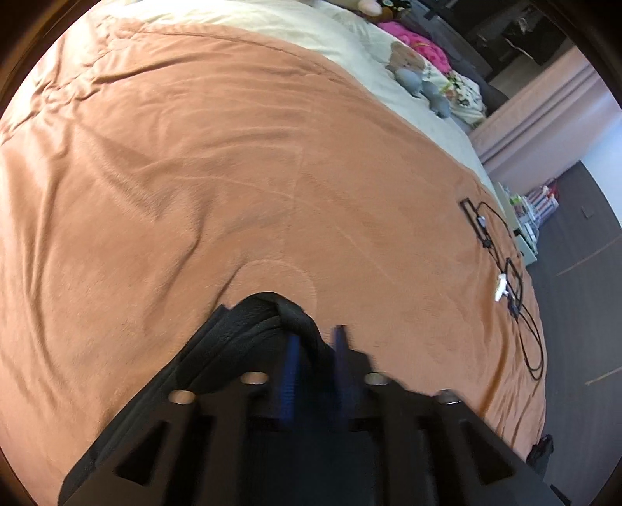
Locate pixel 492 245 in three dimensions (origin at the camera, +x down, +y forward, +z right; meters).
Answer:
(-0.047, 0.365, 0.346)

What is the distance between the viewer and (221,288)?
13.1cm

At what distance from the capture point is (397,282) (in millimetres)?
198

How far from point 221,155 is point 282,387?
171mm

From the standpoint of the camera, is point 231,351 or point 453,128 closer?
point 231,351

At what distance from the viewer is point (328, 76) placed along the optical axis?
30.2 cm

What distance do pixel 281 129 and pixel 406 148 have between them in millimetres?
224

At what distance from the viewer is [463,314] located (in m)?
0.23

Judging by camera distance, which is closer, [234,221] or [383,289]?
[234,221]

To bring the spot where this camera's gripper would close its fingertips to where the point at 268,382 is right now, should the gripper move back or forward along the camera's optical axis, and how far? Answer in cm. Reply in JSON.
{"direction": "back", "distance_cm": 5.3}

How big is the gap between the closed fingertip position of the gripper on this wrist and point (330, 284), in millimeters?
46

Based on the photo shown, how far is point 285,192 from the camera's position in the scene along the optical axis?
0.586ft

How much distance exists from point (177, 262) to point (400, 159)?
1.001 ft

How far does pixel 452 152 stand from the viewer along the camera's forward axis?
506mm

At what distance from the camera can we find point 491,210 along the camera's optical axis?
0.46m

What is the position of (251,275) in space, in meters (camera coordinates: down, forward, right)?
(0.004, 0.143, -0.037)

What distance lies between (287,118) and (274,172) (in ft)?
0.30

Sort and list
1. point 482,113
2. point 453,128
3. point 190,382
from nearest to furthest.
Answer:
point 190,382, point 453,128, point 482,113

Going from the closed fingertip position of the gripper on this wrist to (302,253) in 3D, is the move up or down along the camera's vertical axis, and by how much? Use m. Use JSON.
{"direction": "up", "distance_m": 0.046}

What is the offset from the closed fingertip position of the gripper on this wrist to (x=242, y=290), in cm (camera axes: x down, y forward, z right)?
(-2.3, 0.6, -4.1)

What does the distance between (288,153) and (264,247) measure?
0.332 ft

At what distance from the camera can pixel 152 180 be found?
131mm

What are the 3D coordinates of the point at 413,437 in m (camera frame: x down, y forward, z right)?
(0.045, 0.049, 0.027)

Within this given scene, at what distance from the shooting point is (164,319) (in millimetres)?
111

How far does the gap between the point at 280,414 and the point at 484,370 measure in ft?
0.93

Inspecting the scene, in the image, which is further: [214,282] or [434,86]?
[434,86]

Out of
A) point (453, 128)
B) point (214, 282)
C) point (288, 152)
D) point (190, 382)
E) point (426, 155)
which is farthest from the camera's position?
point (453, 128)
